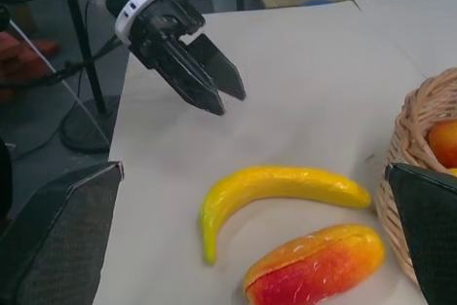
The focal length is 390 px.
In the camera's view, should the gripper head right or left to get from the mango to the banana?
Answer: Left
If a cover slid in from the right edge of the image, would the mango be hidden before or after the banana?
Answer: Before
